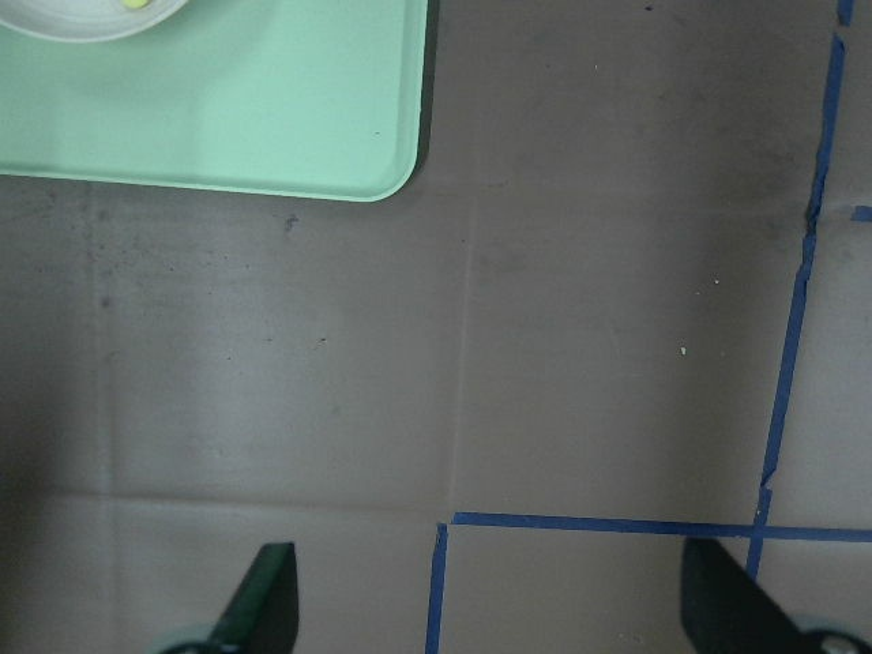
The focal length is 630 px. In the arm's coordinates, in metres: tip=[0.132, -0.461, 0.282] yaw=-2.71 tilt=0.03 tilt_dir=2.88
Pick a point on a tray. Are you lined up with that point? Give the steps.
Tray: pixel (265, 96)
Spot straight below the gripper: (449, 361)
Offset right in the image ≈ -0.114 m
Offset up in the image ≈ 0.177 m
Image right, in the arm's axes = (cos(yaw), sin(yaw)) = (cos(-2.71), sin(-2.71)) = (-0.908, -0.418)
Image up, in the arm's axes = (-sin(yaw), cos(yaw)) = (0.418, -0.908)
Move = offset right * image right + offset up * image up = -0.114 * (-0.908, -0.418) + 0.177 * (0.418, -0.908) = (0.177, -0.113) m
New position = tip + move = (0.132, -0.461) + (0.177, -0.113) = (0.309, -0.574) m
Length of the move = sqrt(0.177^2 + (-0.113)^2) = 0.210 m
Lined up (within 0.02 m)? 0.210 >= 0.02, so no
